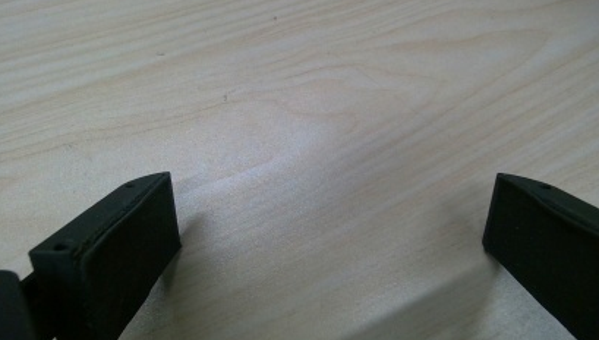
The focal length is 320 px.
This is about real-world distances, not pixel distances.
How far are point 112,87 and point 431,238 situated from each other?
0.179 m

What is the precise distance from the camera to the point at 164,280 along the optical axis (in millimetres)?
110

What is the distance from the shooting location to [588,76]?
18.4cm

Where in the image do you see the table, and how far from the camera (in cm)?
(327, 176), 15.1 cm

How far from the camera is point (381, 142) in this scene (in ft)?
0.525

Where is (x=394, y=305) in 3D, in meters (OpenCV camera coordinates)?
(0.037, 0.053, 0.124)

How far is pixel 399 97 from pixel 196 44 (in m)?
0.123

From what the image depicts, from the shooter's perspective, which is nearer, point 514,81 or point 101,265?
point 101,265

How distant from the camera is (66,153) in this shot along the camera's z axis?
6.00 inches

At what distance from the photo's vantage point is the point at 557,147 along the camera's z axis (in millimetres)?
161

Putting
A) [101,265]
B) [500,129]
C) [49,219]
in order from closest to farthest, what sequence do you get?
[101,265] < [49,219] < [500,129]

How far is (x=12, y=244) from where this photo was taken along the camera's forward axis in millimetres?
116

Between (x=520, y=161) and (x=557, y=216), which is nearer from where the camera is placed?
(x=557, y=216)

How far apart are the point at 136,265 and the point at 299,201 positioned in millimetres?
77

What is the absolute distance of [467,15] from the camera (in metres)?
0.205

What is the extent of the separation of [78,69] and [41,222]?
9.8 cm

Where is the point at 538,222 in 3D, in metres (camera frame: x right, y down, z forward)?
(0.065, 0.014, 0.085)

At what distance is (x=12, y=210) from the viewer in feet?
0.456
